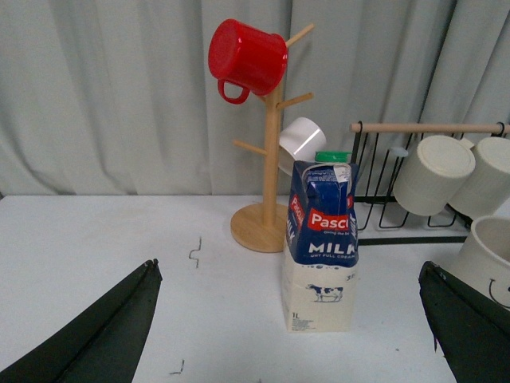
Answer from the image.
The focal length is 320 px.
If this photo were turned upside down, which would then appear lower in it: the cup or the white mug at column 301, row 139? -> The cup
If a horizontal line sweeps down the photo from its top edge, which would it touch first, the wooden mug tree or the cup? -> The cup
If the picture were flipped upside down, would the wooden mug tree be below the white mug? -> No
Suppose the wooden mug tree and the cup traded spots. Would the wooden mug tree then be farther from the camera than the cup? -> No
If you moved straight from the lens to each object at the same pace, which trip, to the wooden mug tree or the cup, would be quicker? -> The cup
